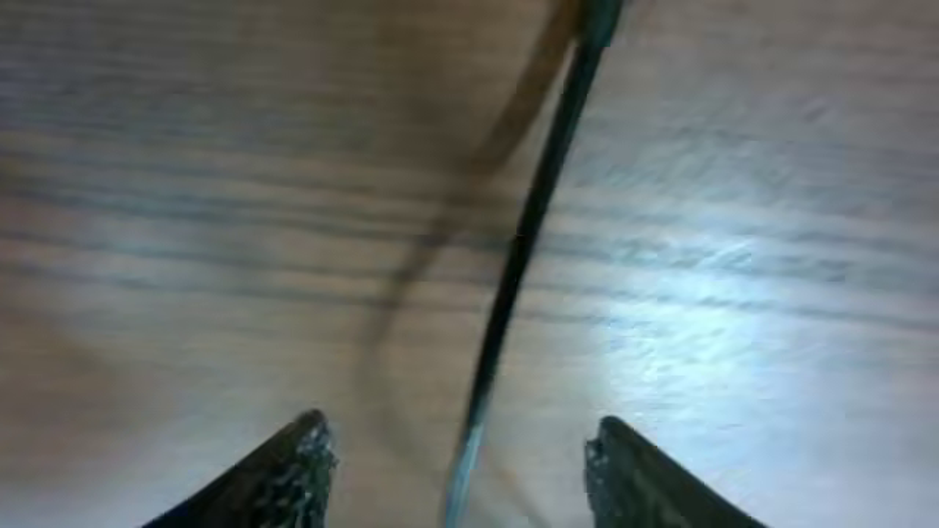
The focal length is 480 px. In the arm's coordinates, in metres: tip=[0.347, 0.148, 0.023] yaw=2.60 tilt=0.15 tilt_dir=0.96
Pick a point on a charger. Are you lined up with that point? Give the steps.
Charger: at (521, 250)
Where the gripper would land: (466, 326)
Error right in the picture ~ 0.012 m
Error up in the picture ~ 0.027 m
Picture right, in the arm's axes = (cos(yaw), sin(yaw)) = (cos(2.60), sin(2.60)) = (-0.857, 0.516)
Picture up, in the arm's axes = (-sin(yaw), cos(yaw)) = (-0.516, -0.857)
Move = error right * picture right + error up * picture up = 0.012 * (-0.857, 0.516) + 0.027 * (-0.516, -0.857) = (-0.024, -0.017) m
New position = tip + move = (0.347, 0.148) + (-0.024, -0.017) = (0.323, 0.131) m
Length of the move = sqrt((-0.024)**2 + (-0.017)**2) = 0.029 m
Lined up (within 0.02 m)? 0.029 >= 0.02, so no
